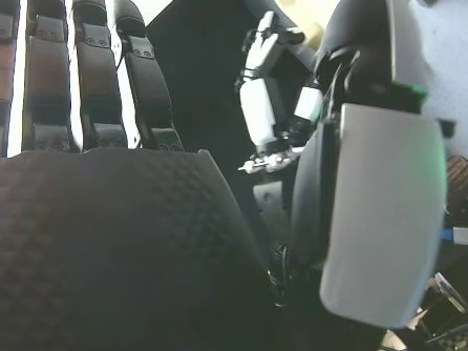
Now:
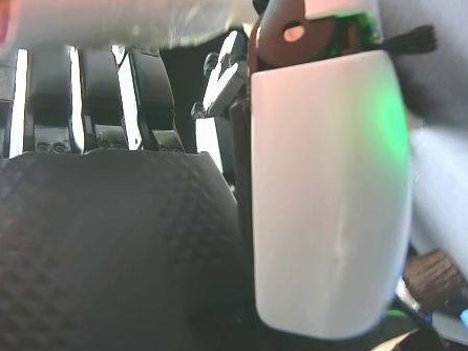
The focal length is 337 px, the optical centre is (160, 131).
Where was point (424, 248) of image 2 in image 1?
hidden
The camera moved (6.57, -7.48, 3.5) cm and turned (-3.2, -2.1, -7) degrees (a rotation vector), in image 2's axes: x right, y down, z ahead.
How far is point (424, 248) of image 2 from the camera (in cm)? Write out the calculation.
In image 1: hidden, so can't triangulate
Depth by eye ≈ 40.6 cm
